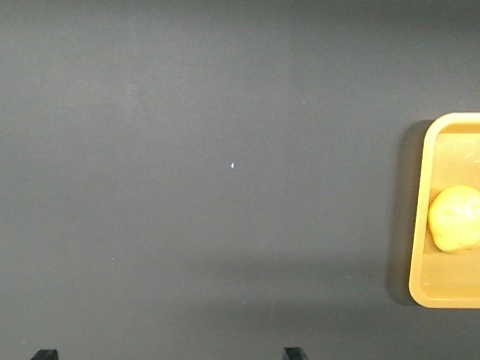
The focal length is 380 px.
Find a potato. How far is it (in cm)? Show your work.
Pixel: (456, 217)
Edge pixels: (455, 185), (458, 250)
Apparent span = sqrt((458 - 455)**2 + (250 - 185)**2) = 65 px
Real span ~ 8.5 cm
Distance from the camera = focal length * real span / apparent span = 380 * 8.5 / 65 = 49.7 cm
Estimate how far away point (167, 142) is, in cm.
53.0
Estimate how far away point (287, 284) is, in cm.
56.2
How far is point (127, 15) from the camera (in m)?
0.502
